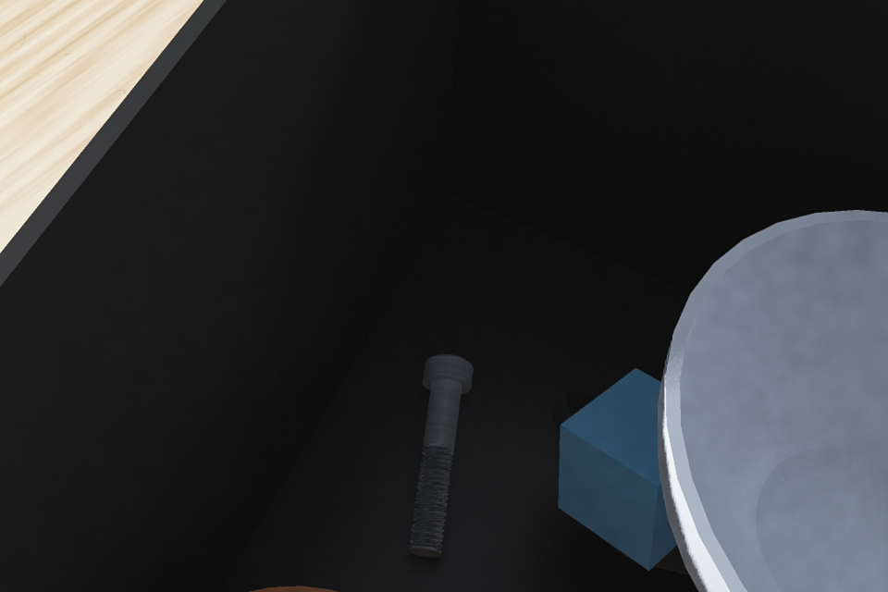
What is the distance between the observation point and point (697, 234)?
39.5 cm

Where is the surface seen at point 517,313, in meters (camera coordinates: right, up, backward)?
(0.030, -0.007, -0.425)

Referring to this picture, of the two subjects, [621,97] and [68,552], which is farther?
[621,97]

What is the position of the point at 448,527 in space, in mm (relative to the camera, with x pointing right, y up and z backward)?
(2, -84, -383)

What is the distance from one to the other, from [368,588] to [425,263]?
0.443 feet

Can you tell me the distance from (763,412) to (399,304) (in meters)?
0.193

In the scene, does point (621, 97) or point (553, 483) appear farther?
point (553, 483)

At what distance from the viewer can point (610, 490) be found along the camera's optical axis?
258mm

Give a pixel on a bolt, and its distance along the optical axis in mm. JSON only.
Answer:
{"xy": [437, 450], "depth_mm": 382}

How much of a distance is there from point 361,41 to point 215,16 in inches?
3.19

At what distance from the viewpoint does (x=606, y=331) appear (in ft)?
1.382

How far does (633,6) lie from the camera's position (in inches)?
12.49

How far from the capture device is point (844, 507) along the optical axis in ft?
0.839

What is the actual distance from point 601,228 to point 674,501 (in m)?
0.230

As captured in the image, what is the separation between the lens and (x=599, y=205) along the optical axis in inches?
16.10

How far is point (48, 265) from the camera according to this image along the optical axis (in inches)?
7.60

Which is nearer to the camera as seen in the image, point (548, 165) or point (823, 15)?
point (823, 15)

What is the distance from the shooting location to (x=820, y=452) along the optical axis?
0.864 feet
